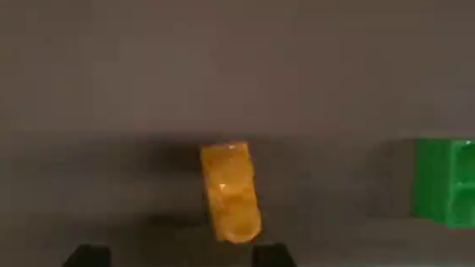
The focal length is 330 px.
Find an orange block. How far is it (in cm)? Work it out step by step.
Position in the image: (230, 189)
Endpoints: (223, 143), (239, 243)
Size in the image = sqrt((239 - 223)**2 + (243 - 143)**2) = 101 px
True size ~ 6.5 cm
Distance from the camera = focal length * true size / size in the image = 330 * 6.5 / 101 = 21.2 cm
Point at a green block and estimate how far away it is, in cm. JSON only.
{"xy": [443, 180], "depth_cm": 23.7}
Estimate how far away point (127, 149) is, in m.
0.247
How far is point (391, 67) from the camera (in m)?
0.257
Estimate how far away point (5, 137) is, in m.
0.239
